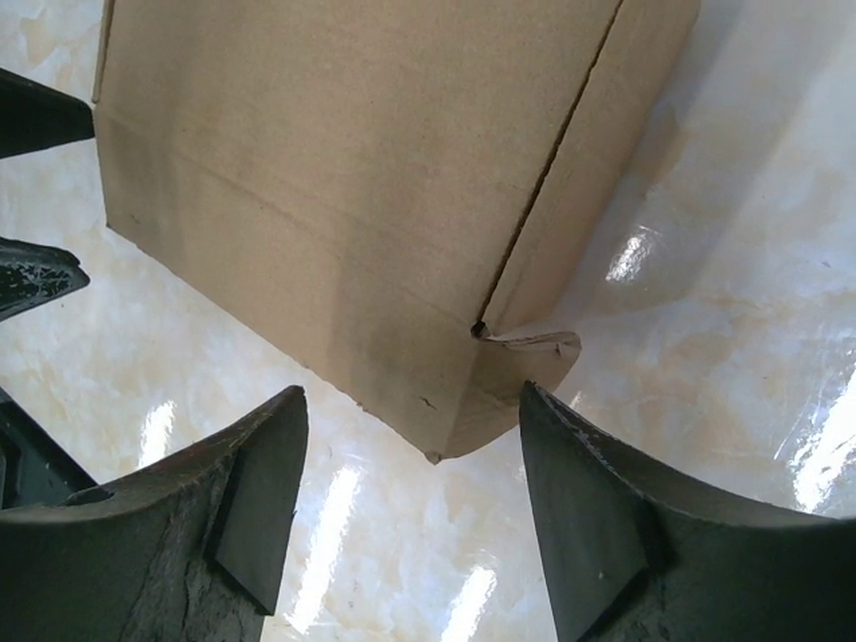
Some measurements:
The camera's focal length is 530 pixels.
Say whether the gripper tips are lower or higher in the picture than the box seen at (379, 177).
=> lower
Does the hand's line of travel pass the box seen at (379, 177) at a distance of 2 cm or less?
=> no
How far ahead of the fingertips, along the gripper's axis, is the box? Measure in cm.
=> 3.6
